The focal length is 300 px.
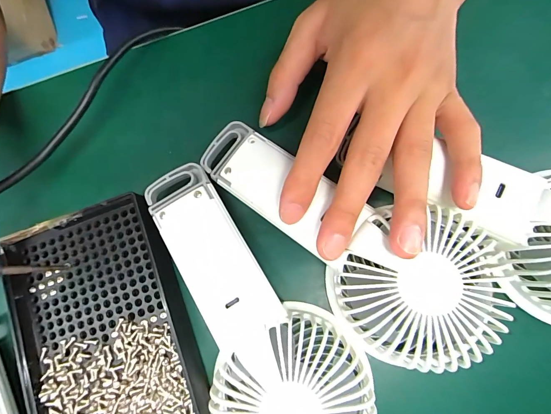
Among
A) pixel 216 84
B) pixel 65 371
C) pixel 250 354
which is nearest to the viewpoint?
pixel 250 354

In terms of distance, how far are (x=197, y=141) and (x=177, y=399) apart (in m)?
0.156

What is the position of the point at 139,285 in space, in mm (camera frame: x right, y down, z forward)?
(-81, 47, 181)

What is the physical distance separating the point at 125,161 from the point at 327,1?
0.164 metres

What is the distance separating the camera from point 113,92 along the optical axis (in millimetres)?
219

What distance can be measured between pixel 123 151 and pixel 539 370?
12.43 inches

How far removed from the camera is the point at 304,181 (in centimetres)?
15.1

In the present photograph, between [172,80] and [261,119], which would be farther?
[172,80]

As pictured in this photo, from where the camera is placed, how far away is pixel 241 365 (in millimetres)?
148

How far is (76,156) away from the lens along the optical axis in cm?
21.0

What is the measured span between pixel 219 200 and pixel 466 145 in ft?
0.440

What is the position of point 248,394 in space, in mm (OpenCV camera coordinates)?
(-13, 88, 144)

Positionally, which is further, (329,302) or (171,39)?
(171,39)

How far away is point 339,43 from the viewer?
0.149 meters

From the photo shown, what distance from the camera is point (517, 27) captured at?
256 mm

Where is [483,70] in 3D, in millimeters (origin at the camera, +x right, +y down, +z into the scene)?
(193, -126, 280)

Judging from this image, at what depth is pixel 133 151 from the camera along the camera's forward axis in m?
0.215

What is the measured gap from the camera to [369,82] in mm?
145

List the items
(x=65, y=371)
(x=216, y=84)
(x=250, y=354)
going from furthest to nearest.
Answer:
(x=216, y=84) > (x=65, y=371) > (x=250, y=354)

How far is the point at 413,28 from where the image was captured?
0.493ft

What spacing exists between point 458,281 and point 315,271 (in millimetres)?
76

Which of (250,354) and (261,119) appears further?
(261,119)
